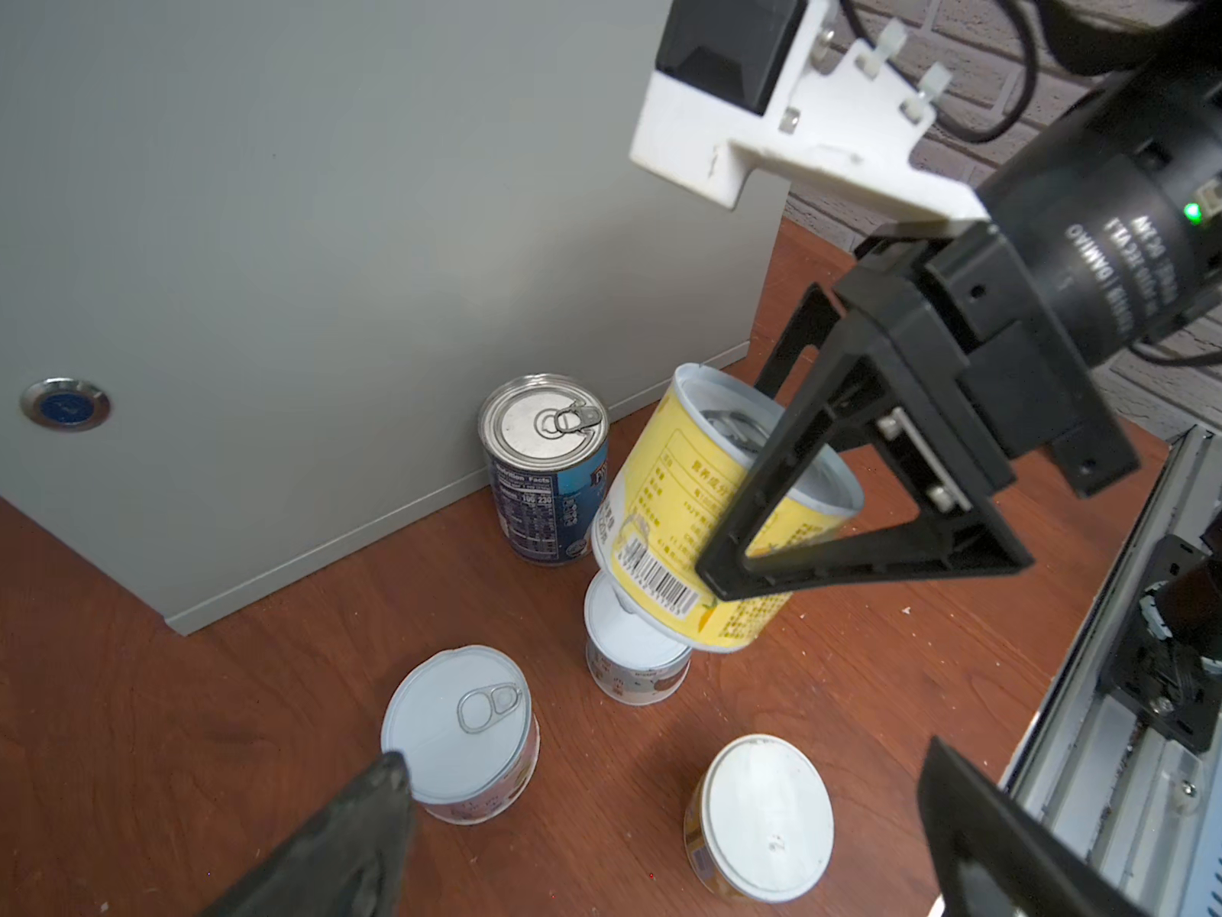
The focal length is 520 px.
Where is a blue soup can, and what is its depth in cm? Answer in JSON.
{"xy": [544, 468], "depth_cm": 31.9}
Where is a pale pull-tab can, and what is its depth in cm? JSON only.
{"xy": [458, 730], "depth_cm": 27.3}
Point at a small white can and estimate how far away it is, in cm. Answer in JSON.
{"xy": [634, 650], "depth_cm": 30.8}
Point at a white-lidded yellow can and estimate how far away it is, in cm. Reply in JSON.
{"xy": [765, 814], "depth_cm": 25.3}
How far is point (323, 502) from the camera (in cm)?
34.8
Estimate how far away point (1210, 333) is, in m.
0.564
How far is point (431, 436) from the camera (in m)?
0.372
